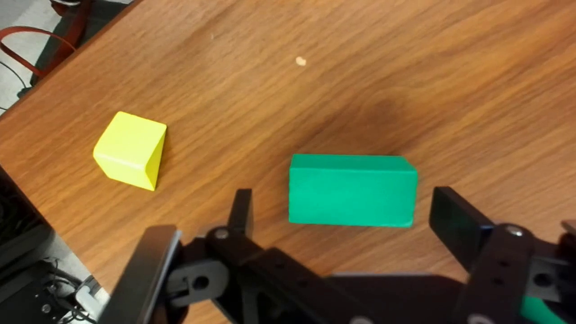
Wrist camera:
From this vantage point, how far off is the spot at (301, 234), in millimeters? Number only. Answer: 205
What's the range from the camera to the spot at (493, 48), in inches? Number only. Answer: 6.6
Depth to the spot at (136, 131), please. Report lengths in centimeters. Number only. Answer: 18.4
